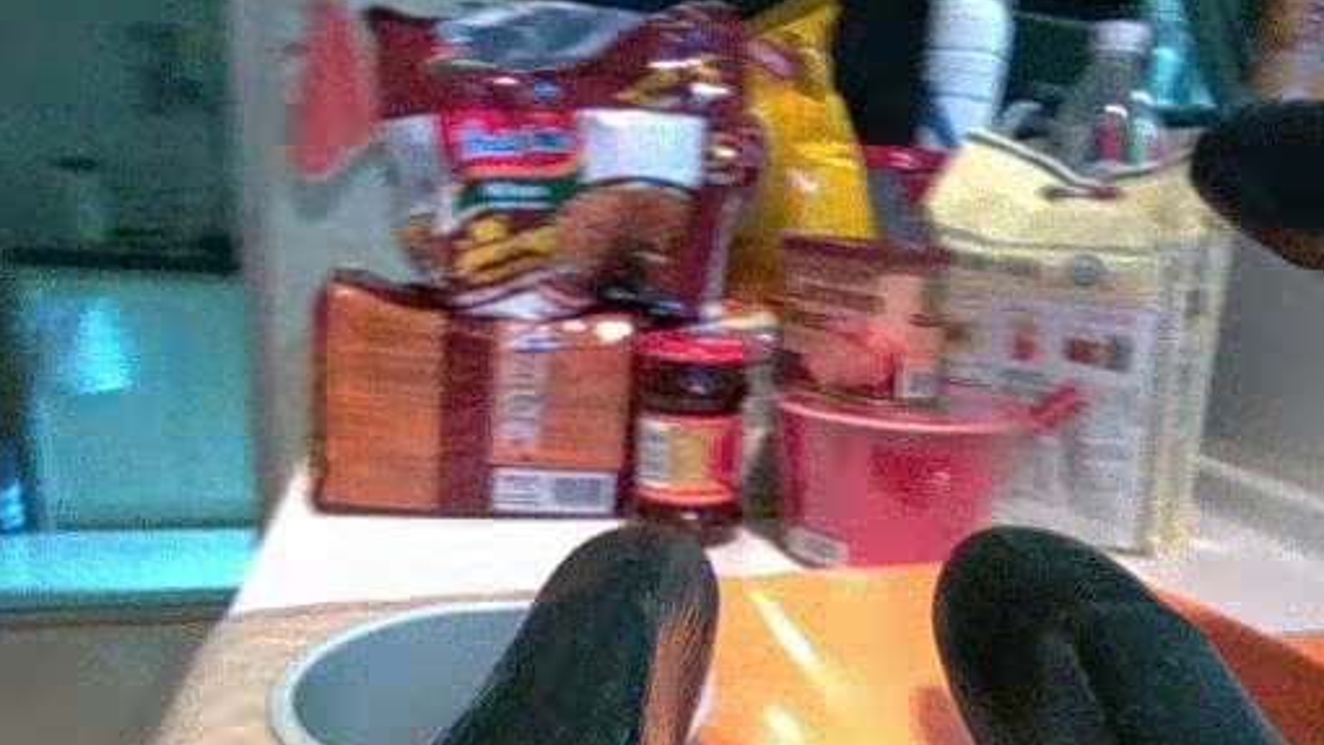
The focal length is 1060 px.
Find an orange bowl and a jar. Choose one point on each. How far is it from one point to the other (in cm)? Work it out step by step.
Orange bowl: pixel (837, 709), depth ≈ 31.8 cm
Jar: pixel (686, 375), depth ≈ 52.4 cm
Gap across the image ≈ 13.3 cm
Depth gap = 52.4 - 31.8 = 20.6 cm
Distance = √(gap across the image² + depth gap²) = √(13.3² + 20.6²) = 24.5 cm
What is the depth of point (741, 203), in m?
0.561
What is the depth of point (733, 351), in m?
0.532
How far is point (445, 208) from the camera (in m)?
0.519
